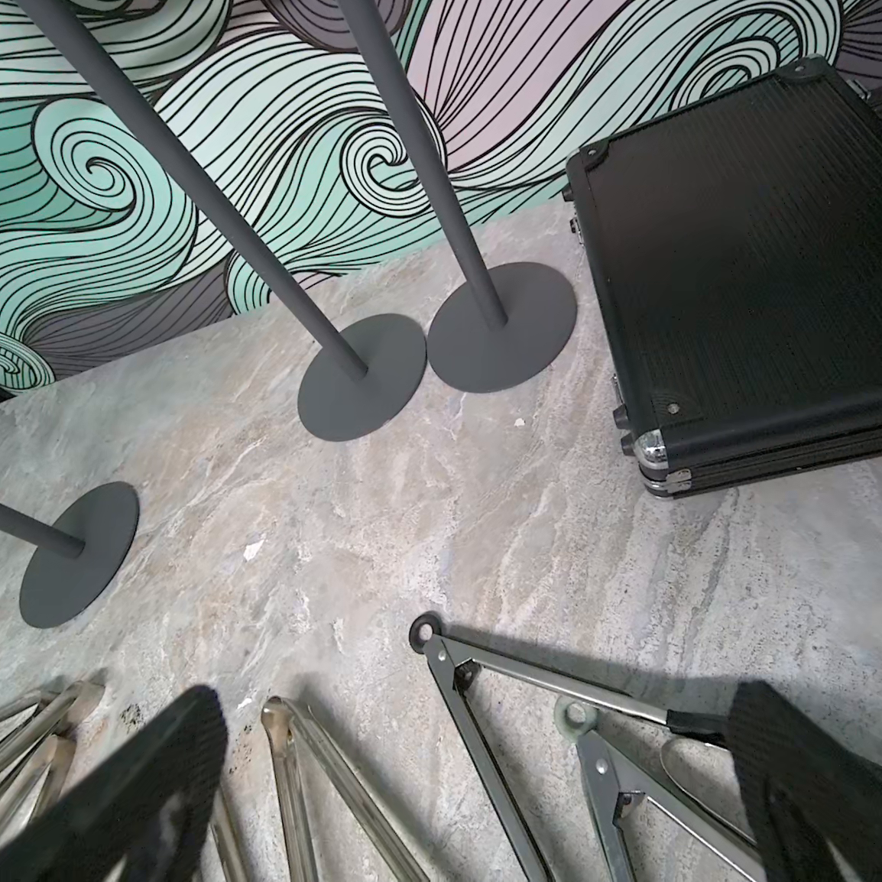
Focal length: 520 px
horizontal and vertical end effector correction for the pole located at (173, 154) = Left by 17.8 cm, up by 8.3 cm.
in-plane offset from the tool axis to the black case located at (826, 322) = Right by 20.2 cm, up by 0.3 cm.
